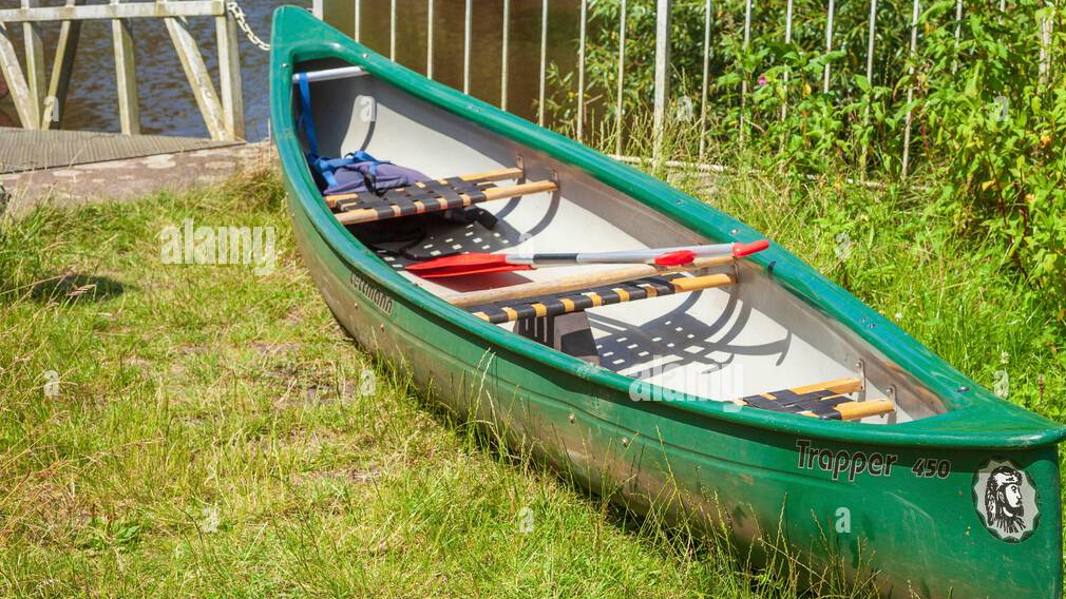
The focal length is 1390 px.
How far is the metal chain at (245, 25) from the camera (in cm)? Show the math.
Edges: (228, 2), (265, 52)
Actual size ~ 36.7 cm
Size in pixels = sqrt((265 - 228)**2 + (52 - 2)**2) = 62 px
Depth = focal length * actual size / size in pixels = 1390 * 36.7 / 62 = 822.8 cm
